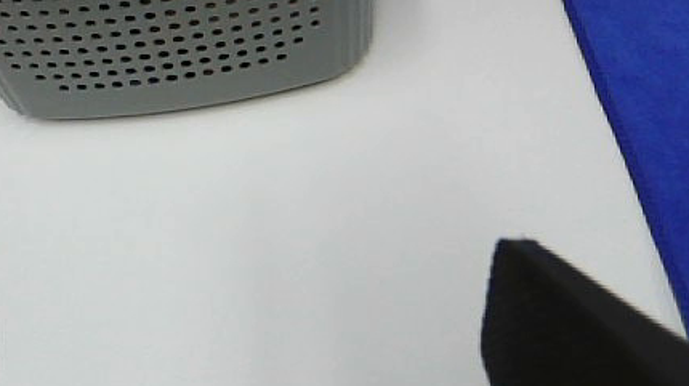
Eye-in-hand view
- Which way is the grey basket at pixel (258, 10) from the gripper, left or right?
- right
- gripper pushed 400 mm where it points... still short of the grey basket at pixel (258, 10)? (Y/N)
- N
